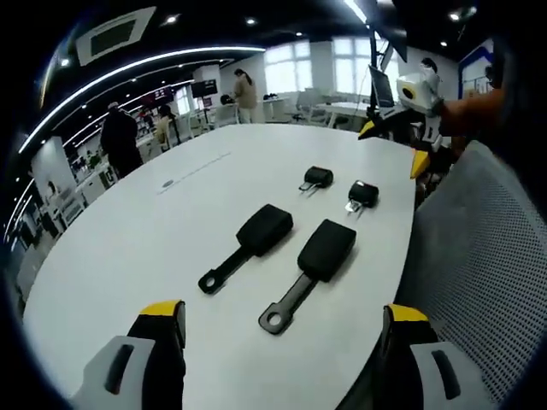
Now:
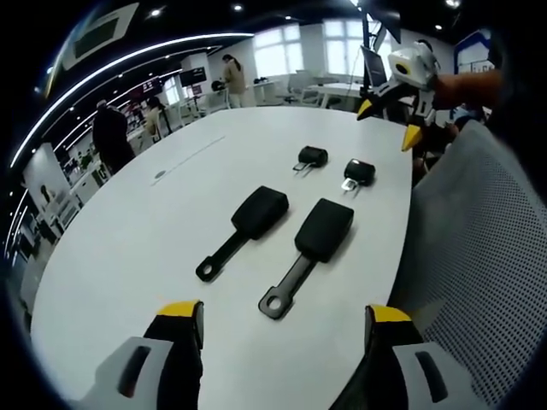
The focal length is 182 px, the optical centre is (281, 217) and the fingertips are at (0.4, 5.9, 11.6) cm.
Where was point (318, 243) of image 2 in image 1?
[320, 263]
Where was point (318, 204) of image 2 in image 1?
[322, 225]
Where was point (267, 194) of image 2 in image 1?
[273, 212]
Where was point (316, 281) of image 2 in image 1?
[317, 299]
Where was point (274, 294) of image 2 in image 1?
[275, 310]
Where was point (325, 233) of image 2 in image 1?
[327, 254]
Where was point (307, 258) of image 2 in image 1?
[308, 277]
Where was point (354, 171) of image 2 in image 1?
[358, 193]
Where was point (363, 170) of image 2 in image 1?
[367, 192]
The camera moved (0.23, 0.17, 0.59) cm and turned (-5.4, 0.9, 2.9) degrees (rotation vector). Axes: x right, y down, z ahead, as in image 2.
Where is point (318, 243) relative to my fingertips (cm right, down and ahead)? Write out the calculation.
Match in image 1: (320, 263)
Lens distortion: small
Without the rotation = (320, 263) rotated by (5.4, -0.9, -2.9) degrees = (318, 243)
Parallax in x = 318 − 318 = 0 px, too small to triangulate
Depth by eye ≈ 19.7 cm
Right of the camera ≈ 4.1 cm
Down from the camera ≈ 3.0 cm
Offset = (right, down, depth) − fingertips = (4.1, 3.0, 19.7) − (0.4, 5.9, 11.6) = (3.7, -2.9, 8.1) cm
Is that point where the fingertips would close? no
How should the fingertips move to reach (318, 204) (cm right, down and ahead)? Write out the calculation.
Match in image 1: (322, 225)
Lens distortion: small
Without the rotation = (322, 225) rotated by (5.4, -0.9, -2.9) degrees = (319, 206)
Parallax in y = 206 − 204 = 2 px, too small to triangulate
Depth by eye ≈ 23.0 cm
Right of the camera = (x − centre x) × depth ÷ focal length = (318 − 281) × 23.0 ÷ 182 = 4.7 cm
Down from the camera = (y − centre y) × depth ÷ focal length = (204 − 217) × 23.0 ÷ 182 = -1.6 cm
Offset = (right, down, depth) − fingertips = (4.7, -1.6, 23.0) − (0.4, 5.9, 11.6) = (4.3, -7.5, 11.4) cm
Is that point where the fingertips would close? no
